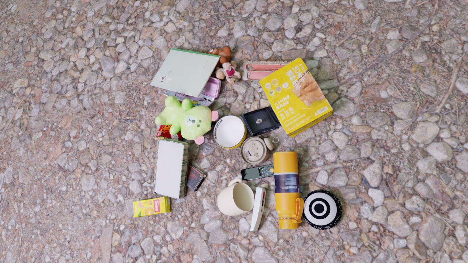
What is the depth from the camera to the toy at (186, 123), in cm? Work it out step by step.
Edge pixels: (165, 98), (216, 120)
Physical size parallel to the image plane: about 19.6 cm
Apparent size = sqrt((216 - 165)^2 + (120 - 98)^2) = 56 px
Focal length: about 340 px
Distance from the camera = focal length * physical size / apparent size = 340 * 19.6 / 56 = 119.0 cm
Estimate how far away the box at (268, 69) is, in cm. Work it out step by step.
Edge pixels: (242, 66), (284, 66)
Physical size parallel to the image plane: about 14.5 cm
Apparent size = 284 - 242 = 42 px
Distance from the camera = focal length * physical size / apparent size = 340 * 14.5 / 42 = 117.4 cm
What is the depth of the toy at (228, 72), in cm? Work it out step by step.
Edge pixels: (217, 67), (240, 78)
Physical size parallel to the image plane: about 9.2 cm
Apparent size = sqrt((240 - 217)^2 + (78 - 67)^2) = 25 px
Distance from the camera = focal length * physical size / apparent size = 340 * 9.2 / 25 = 125.1 cm
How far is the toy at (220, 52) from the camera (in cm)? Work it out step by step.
Edge pixels: (205, 52), (230, 61)
Physical size parallel to the image plane: about 10.0 cm
Apparent size = sqrt((230 - 205)^2 + (61 - 52)^2) = 27 px
Distance from the camera = focal length * physical size / apparent size = 340 * 10.0 / 27 = 125.9 cm
